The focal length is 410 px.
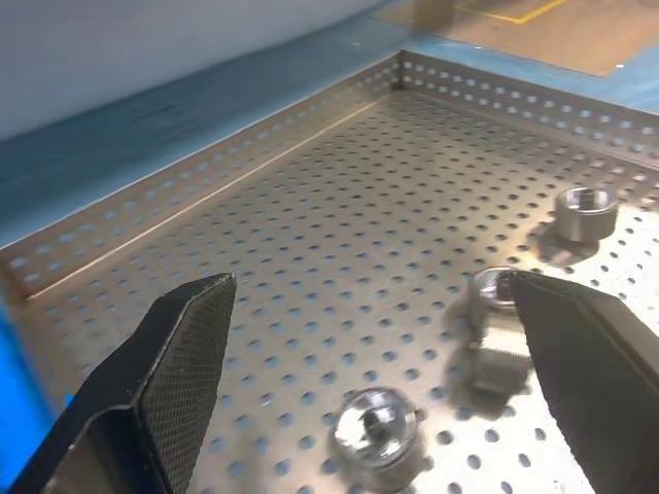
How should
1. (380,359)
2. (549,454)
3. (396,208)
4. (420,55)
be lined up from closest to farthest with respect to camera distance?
(549,454) < (380,359) < (396,208) < (420,55)

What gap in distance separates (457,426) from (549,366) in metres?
0.112

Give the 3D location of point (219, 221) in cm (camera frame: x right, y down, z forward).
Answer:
(-8.3, -2.0, 30.3)

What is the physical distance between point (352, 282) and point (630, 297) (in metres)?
0.158

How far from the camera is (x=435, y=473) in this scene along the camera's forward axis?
0.557 ft

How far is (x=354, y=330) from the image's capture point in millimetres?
225

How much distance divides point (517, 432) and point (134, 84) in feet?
1.620

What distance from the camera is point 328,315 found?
0.771ft

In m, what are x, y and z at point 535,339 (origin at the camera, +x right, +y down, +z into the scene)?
(0.048, 0.021, 0.092)

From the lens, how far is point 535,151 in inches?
13.23

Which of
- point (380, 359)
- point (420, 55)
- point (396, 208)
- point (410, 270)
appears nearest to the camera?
point (380, 359)

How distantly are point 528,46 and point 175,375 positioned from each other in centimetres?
57.7

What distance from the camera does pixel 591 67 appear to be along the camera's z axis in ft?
1.444

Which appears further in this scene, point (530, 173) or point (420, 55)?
point (420, 55)

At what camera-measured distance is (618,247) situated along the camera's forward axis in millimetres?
251

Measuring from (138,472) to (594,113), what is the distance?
0.386m

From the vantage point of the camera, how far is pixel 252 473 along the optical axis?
0.176 metres

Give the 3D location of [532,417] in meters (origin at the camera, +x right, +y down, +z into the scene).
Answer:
(0.093, 0.078, 0.182)

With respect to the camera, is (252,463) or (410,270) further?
(410,270)

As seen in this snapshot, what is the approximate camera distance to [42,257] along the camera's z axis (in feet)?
0.856

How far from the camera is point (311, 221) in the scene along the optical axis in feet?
0.968

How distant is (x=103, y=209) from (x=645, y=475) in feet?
0.991

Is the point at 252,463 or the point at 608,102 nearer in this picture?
the point at 252,463
